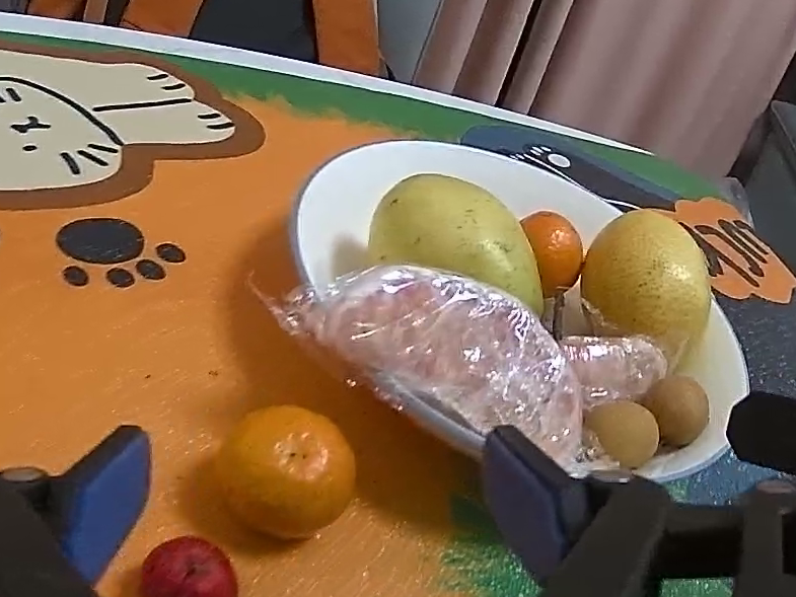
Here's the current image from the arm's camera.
To increase the gap between the tangerine near (285,469) and the round yellow fruit near (645,282) by moving only the tangerine near (285,469), do I sweep it left or right in the image?
left
Which way should a wrist camera swing, left or right, to re-center its view from the tangerine near (285,469) to the round yellow fruit near (645,282)?
right
